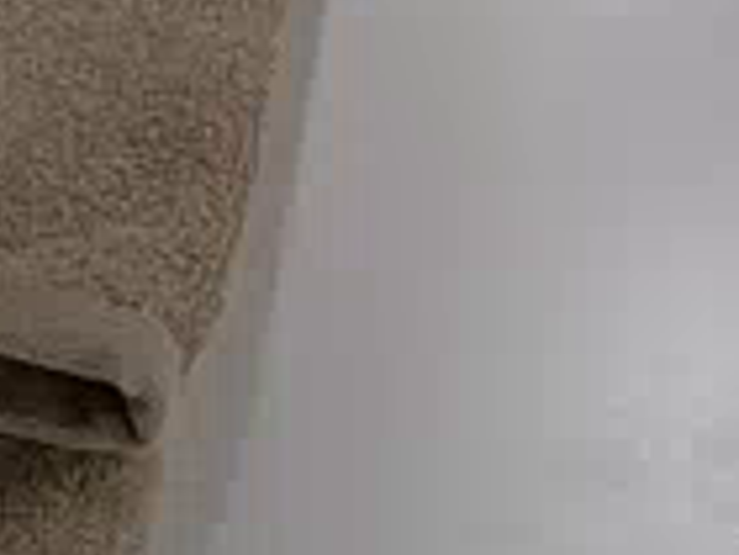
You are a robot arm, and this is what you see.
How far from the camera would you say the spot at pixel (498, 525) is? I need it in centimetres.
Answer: 23.1 centimetres.
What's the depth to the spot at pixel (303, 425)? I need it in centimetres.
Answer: 22.5 centimetres.
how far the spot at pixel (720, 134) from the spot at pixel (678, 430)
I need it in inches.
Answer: 3.8 inches.
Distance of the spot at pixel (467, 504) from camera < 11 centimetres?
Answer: No.
